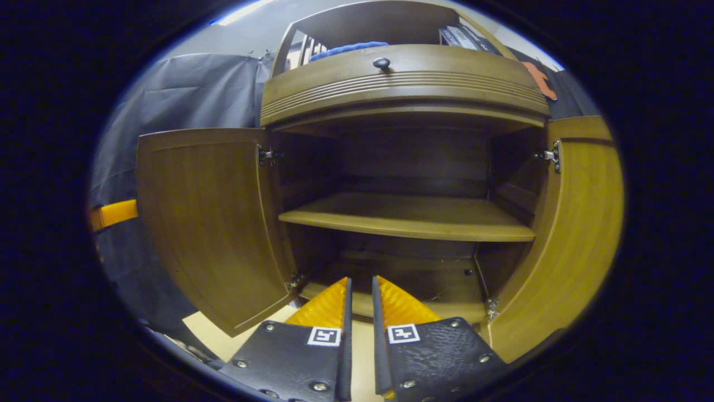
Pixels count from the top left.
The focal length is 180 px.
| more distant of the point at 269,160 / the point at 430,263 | The point at 430,263. |
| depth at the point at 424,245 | 63.2 centimeters. |
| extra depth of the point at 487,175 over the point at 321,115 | 16.6 centimeters. |
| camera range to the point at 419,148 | 46.0 centimeters. |
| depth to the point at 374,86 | 20.1 centimeters. |
